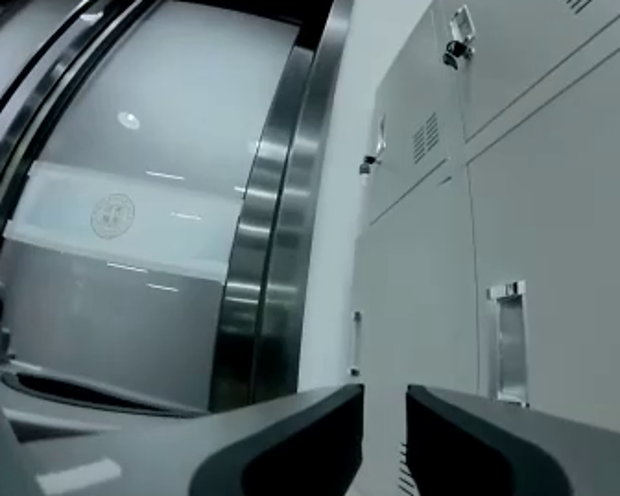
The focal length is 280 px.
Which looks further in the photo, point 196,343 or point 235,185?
point 235,185

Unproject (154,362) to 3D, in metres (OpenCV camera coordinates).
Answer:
(-0.388, 0.269, 0.643)

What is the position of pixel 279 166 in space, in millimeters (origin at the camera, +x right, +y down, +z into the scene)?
(-98, -246, 855)

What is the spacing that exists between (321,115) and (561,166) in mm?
614

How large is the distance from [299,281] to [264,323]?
10.2 cm

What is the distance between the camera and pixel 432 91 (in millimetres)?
379

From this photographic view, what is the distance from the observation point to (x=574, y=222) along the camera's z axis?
134 mm

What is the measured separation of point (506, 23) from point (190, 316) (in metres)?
0.824

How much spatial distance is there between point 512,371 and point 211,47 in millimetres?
1319

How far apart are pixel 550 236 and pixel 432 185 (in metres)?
0.198

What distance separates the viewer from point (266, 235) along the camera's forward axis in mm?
781

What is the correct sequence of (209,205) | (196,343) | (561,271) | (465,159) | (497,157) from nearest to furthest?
(561,271) < (497,157) < (465,159) < (196,343) < (209,205)

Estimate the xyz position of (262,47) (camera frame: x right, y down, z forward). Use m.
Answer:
(-0.227, -0.805, 1.020)

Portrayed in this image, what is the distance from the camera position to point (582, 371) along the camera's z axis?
109 mm

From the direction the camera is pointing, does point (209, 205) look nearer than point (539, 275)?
No

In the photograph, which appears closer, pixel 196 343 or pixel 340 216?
pixel 340 216

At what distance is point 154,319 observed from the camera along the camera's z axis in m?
0.674

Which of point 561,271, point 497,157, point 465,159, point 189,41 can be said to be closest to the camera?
point 561,271

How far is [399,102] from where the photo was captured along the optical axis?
0.514 meters

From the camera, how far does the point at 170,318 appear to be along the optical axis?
2.241ft

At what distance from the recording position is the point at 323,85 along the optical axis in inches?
27.96

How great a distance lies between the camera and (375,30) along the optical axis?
876 millimetres

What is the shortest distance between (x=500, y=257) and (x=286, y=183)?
18.73 inches
